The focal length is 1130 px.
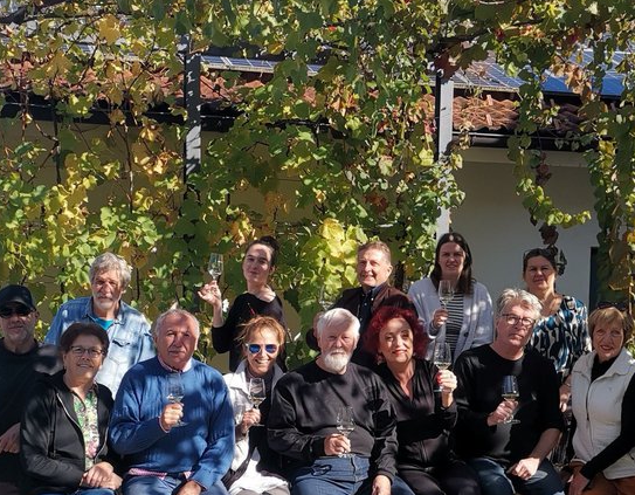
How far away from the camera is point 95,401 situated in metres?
5.31

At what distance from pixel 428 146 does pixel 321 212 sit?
35.5 inches

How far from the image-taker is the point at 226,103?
8543 millimetres

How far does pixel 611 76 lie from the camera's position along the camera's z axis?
1107 centimetres

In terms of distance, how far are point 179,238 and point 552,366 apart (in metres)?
2.84

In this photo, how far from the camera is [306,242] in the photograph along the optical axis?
770cm

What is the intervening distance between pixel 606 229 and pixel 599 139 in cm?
62

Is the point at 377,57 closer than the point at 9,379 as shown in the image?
No

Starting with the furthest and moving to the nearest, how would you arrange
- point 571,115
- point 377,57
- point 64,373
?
point 571,115, point 377,57, point 64,373

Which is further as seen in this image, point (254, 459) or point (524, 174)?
point (524, 174)

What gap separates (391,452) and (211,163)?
289cm

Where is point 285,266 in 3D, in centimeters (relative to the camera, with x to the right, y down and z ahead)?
(-22, 13, 780)

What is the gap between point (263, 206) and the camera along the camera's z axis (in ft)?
28.7

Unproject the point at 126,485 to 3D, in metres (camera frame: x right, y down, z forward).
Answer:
(-0.89, 1.11, 5.27)

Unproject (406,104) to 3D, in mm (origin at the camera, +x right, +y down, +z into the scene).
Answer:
(615, -984, 7896)

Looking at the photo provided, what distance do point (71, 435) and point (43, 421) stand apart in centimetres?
15

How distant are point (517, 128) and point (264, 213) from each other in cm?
199

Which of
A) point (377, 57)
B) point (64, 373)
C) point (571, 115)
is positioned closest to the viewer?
point (64, 373)

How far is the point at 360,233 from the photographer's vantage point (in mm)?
7770

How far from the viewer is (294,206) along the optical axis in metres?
8.21

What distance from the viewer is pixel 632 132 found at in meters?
7.45

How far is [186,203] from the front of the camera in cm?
768

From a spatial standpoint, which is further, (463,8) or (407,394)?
(463,8)
